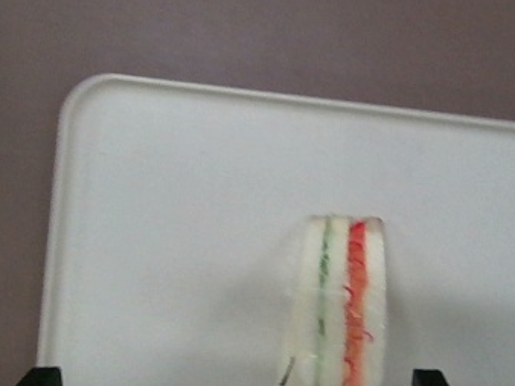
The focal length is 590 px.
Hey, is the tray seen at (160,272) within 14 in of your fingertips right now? yep
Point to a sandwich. (335,333)
